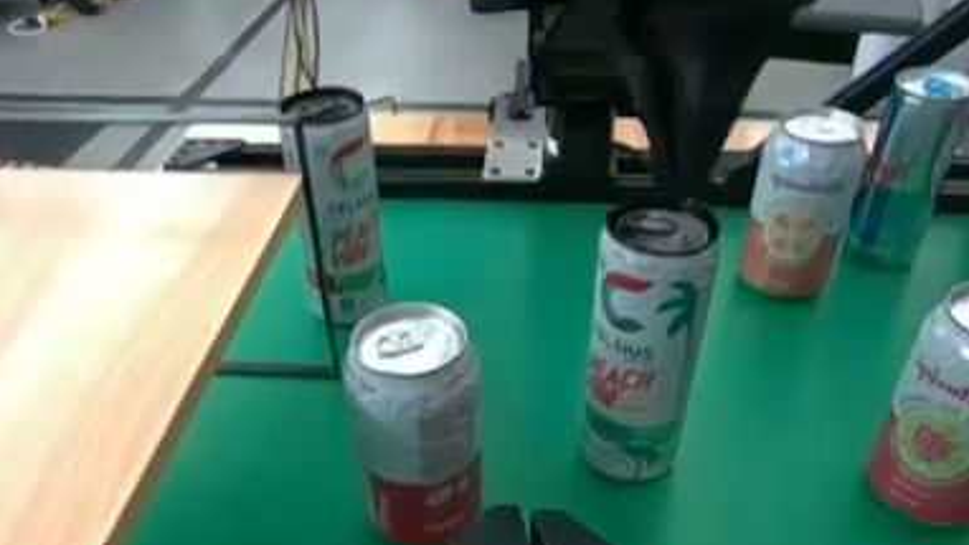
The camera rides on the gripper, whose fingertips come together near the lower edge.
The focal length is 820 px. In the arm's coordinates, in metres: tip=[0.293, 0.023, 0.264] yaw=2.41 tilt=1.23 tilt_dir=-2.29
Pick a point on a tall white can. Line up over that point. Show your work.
Tall white can: pixel (653, 338)
Going straight down, the gripper lands: below the picture
Gap right in the picture ≈ 0.080 m
Gap up in the picture ≈ 0.255 m
Picture right, in the arm's axes = (cos(yaw), sin(yaw)) = (cos(2.41), sin(2.41)) = (-0.744, 0.668)
Picture up, in the arm's axes = (-sin(yaw), cos(yaw)) = (-0.668, -0.744)
Move = gap right * picture right + gap up * picture up = 0.080 * (-0.744, 0.668) + 0.255 * (-0.668, -0.744) = (-0.230, -0.136) m
Goal = tip + move = (0.293, 0.023) + (-0.230, -0.136) = (0.063, -0.113) m
Length of the move = sqrt((-0.230)^2 + (-0.136)^2) = 0.267 m
Already lined up (within 0.02 m)? 0.267 >= 0.02, so no
